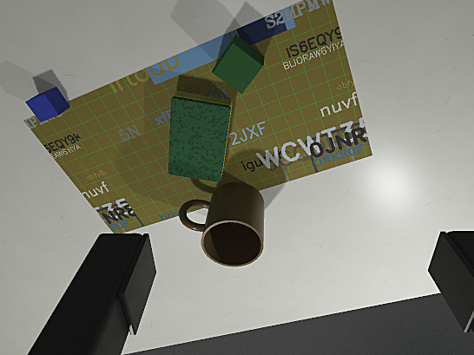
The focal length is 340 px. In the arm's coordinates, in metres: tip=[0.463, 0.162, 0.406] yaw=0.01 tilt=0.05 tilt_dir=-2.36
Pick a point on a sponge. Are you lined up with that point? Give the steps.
Sponge: at (198, 135)
Where the gripper would land: (274, 31)
Offset right in the image ~ -0.090 m
Offset up in the image ~ -0.114 m
Image right, in the arm's axes = (cos(yaw), sin(yaw)) = (cos(0.01), sin(0.01)) = (1.000, 0.010)
Image up, in the arm's axes = (-sin(yaw), cos(yaw)) = (-0.010, 1.000)
Move = offset right * image right + offset up * image up = -0.090 * (1.000, 0.010) + (-0.114) * (-0.010, 1.000) = (-0.089, -0.115) m
New position = tip + move = (0.463, 0.162) + (-0.089, -0.115) = (0.374, 0.047) m
Length of the move = sqrt((-0.089)**2 + (-0.115)**2) = 0.145 m
Lined up (within 0.02 m)? 0.145 >= 0.02, so no
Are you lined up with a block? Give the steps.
Block: at (239, 64)
Where the gripper would land: (274, 31)
Offset right in the image ~ -0.036 m
Offset up in the image ~ -0.026 m
Image right, in the arm's axes = (cos(yaw), sin(yaw)) = (cos(0.01), sin(0.01)) = (1.000, 0.010)
Image up, in the arm's axes = (-sin(yaw), cos(yaw)) = (-0.010, 1.000)
Move = offset right * image right + offset up * image up = -0.036 * (1.000, 0.010) + (-0.026) * (-0.010, 1.000) = (-0.036, -0.026) m
New position = tip + move = (0.463, 0.162) + (-0.036, -0.026) = (0.427, 0.136) m
Length of the move = sqrt((-0.036)**2 + (-0.026)**2) = 0.044 m
Lined up (within 0.02 m)? 0.044 >= 0.02, so no
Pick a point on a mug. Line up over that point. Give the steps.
Mug: at (230, 236)
Where the gripper would land: (274, 31)
Offset right in the image ~ -0.058 m
Offset up in the image ~ -0.271 m
Image right, in the arm's axes = (cos(yaw), sin(yaw)) = (cos(0.01), sin(0.01)) = (1.000, 0.010)
Image up, in the arm's axes = (-sin(yaw), cos(yaw)) = (-0.010, 1.000)
Move = offset right * image right + offset up * image up = -0.058 * (1.000, 0.010) + (-0.271) * (-0.010, 1.000) = (-0.055, -0.272) m
New position = tip + move = (0.463, 0.162) + (-0.055, -0.272) = (0.408, -0.110) m
Length of the move = sqrt((-0.055)**2 + (-0.272)**2) = 0.278 m
Lined up before the move (within 0.02 m)? 0.278 >= 0.02, so no
